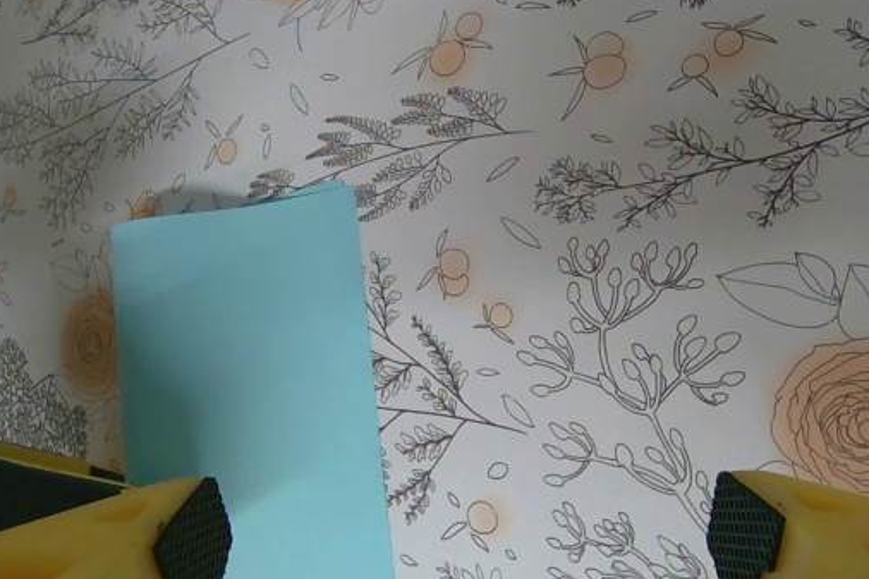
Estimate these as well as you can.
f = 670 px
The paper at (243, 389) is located one hundred forty-eight millimetres from the end effector's fingertips.
